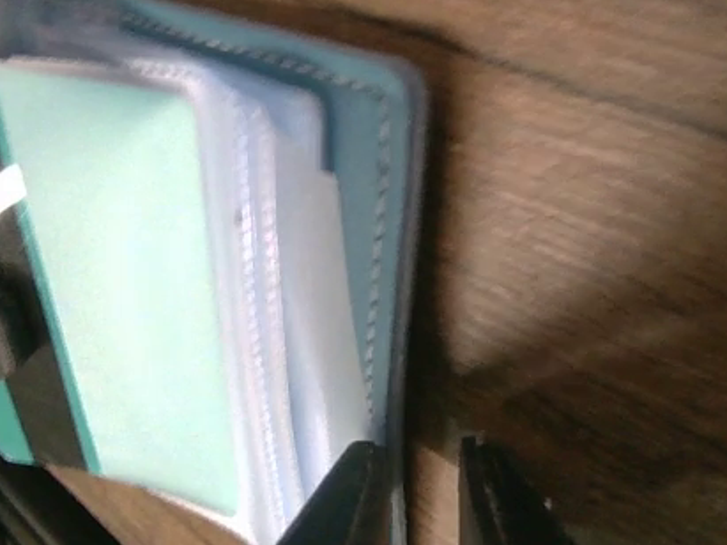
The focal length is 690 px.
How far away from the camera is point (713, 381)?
69 millimetres

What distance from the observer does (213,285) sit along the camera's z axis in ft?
0.33

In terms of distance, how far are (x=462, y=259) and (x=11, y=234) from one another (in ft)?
0.25

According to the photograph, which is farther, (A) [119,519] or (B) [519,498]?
(A) [119,519]

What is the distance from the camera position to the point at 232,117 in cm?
8.4

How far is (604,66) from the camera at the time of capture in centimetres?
6.3

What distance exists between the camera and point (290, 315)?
0.315ft

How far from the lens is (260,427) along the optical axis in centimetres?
11.1

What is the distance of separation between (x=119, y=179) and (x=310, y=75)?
34mm

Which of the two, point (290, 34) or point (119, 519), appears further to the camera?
point (119, 519)

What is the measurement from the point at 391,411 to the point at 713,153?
0.06 m

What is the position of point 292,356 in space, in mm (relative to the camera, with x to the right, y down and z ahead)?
(-10, 12, 100)

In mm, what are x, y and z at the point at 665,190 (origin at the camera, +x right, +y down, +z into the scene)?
(29, -8, 64)

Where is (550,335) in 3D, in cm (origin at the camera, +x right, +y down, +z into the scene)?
(2.2, 0.7, 8.0)

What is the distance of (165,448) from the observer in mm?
128

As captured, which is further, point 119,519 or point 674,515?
point 119,519

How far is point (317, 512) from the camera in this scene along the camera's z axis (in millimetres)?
73

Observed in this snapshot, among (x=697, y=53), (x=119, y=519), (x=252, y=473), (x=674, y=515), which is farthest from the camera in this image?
(x=119, y=519)

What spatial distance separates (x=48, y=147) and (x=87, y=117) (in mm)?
11

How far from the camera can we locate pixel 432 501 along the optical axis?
0.11 metres

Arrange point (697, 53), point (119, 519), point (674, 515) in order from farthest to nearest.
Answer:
point (119, 519)
point (674, 515)
point (697, 53)

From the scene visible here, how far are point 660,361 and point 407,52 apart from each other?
0.145 ft

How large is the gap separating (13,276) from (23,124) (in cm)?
3.1
